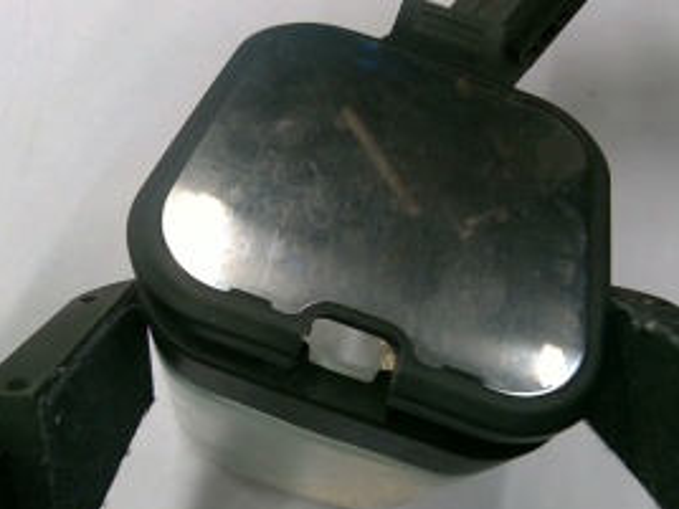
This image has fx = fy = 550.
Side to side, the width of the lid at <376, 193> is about 6.7 cm.
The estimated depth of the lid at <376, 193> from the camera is 8.3 cm.
